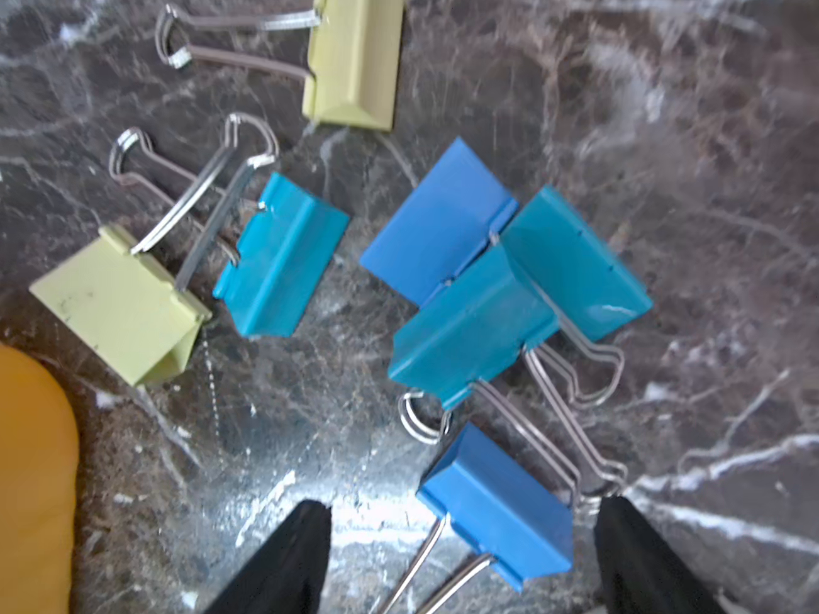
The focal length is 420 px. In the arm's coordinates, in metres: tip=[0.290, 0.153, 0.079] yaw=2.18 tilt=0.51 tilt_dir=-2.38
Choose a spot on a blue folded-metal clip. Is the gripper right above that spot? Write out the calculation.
Blue folded-metal clip: at (504, 513)
Going straight down, the gripper lands at: (471, 442)
Offset right in the image ≈ 0.012 m
Offset up in the image ≈ -0.020 m
Image right, in the arm's axes = (cos(yaw), sin(yaw)) = (cos(2.18), sin(2.18)) = (-0.572, 0.820)
Image up, in the arm's axes = (-sin(yaw), cos(yaw)) = (-0.820, -0.572)
Move = offset right * image right + offset up * image up = 0.012 * (-0.572, 0.820) + (-0.020) * (-0.820, -0.572) = (0.010, 0.021) m
Target = tip + move = (0.290, 0.153) + (0.010, 0.021) = (0.300, 0.174) m
Length of the move = sqrt(0.010^2 + 0.021^2) = 0.023 m
Lined up (within 0.02 m)? 0.023 >= 0.02, so no
